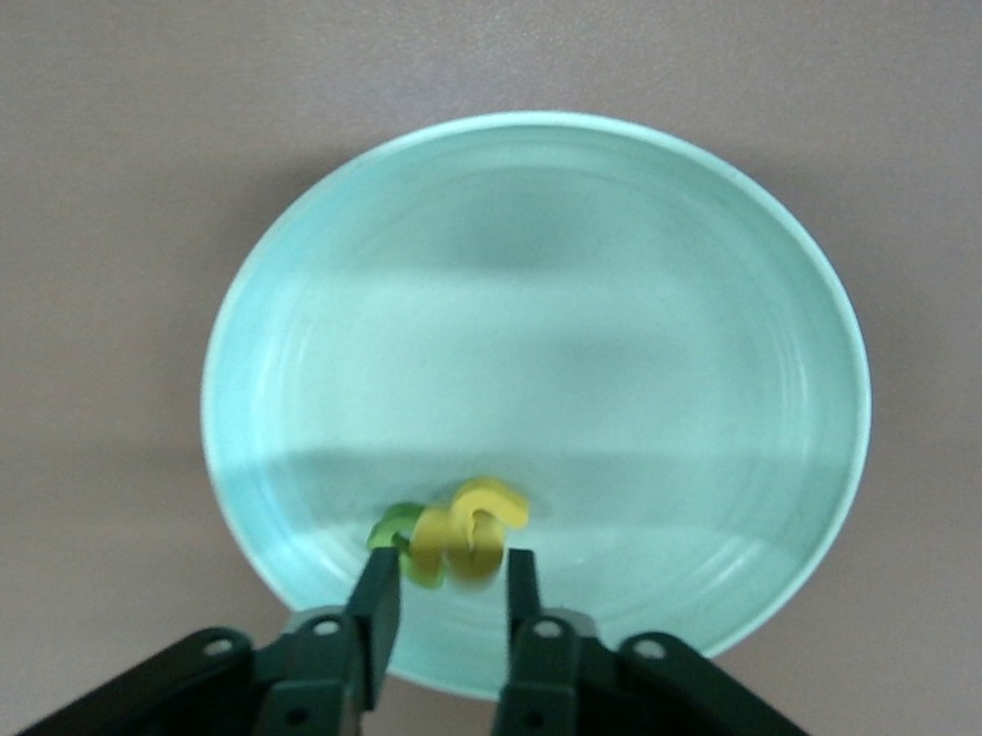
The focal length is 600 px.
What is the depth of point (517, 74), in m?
0.162
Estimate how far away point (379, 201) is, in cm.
16.4
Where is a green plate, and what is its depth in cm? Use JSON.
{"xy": [539, 307], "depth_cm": 18.2}
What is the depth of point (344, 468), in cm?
20.8
